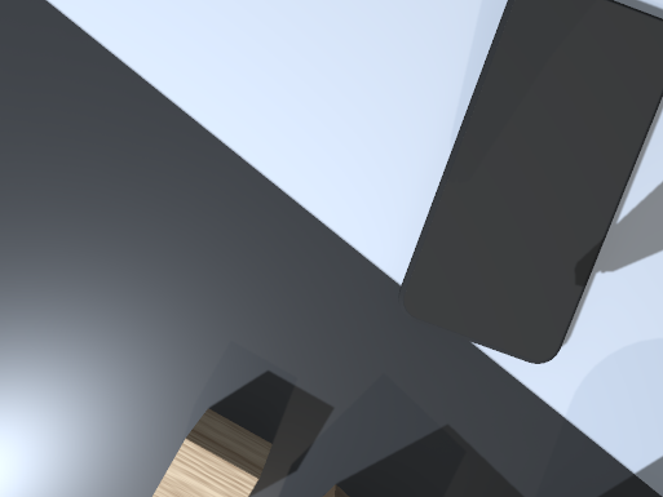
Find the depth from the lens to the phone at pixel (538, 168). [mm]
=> 234 mm
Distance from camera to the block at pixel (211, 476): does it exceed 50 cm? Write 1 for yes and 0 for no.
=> 0
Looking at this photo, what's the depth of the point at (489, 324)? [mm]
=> 240 mm
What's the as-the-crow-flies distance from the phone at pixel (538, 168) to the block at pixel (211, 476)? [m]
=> 0.179 m
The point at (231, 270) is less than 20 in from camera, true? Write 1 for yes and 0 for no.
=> 1
